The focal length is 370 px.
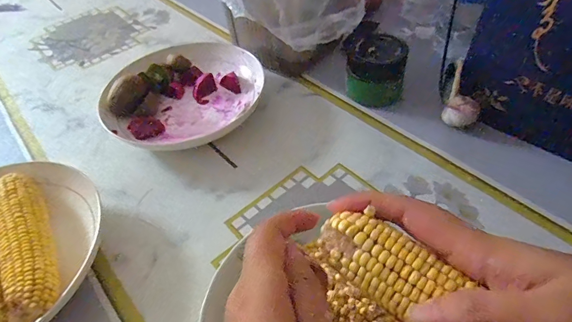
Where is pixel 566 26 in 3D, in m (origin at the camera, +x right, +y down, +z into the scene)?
(0.236, -0.113, 0.309)

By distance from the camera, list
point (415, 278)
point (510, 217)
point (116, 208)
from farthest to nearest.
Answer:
point (116, 208) → point (510, 217) → point (415, 278)

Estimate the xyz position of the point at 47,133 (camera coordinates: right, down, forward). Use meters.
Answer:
(-0.316, -0.036, 0.486)

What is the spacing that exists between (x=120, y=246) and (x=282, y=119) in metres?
0.237

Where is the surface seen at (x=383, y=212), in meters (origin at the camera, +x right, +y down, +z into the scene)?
(0.057, 0.030, 0.216)

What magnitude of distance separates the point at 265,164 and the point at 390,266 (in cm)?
24.4

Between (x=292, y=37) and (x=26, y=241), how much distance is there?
13.57 inches

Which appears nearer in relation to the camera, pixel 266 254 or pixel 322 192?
pixel 266 254

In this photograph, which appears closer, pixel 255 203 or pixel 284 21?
pixel 255 203

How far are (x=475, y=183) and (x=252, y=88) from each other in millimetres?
288

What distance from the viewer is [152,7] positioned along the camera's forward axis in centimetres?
71.1

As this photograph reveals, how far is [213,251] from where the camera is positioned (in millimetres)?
355

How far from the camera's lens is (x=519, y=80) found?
0.369 metres

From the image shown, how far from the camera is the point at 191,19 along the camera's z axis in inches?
26.33

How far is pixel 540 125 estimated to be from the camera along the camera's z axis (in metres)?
0.381

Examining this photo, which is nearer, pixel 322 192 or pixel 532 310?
pixel 532 310

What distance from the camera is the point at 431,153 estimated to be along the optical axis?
409 mm

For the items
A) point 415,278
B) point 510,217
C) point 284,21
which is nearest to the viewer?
point 415,278

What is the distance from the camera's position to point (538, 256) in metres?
0.187

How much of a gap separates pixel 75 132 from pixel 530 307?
511mm

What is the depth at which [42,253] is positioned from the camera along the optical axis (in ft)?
1.020

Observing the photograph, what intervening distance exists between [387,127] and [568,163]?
18.8 centimetres

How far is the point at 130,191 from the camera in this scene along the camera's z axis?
409mm
